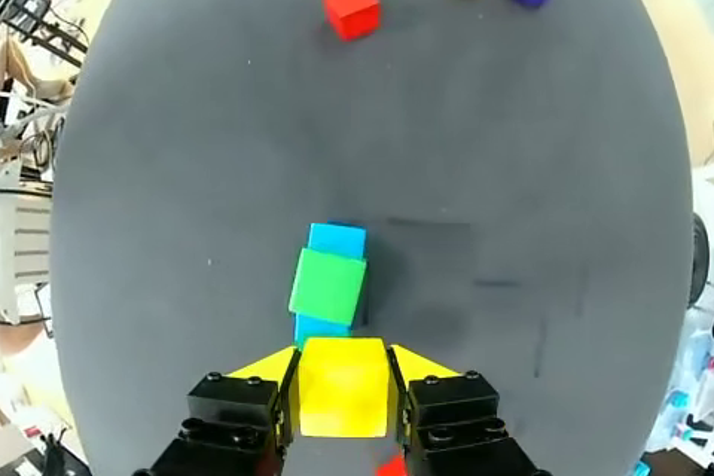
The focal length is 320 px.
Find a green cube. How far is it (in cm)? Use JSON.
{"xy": [326, 287], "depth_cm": 13.8}
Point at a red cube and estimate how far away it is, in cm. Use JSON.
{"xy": [353, 8], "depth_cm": 16.9}
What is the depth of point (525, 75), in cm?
19.1
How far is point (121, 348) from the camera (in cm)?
20.7
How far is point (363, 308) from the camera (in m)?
0.20
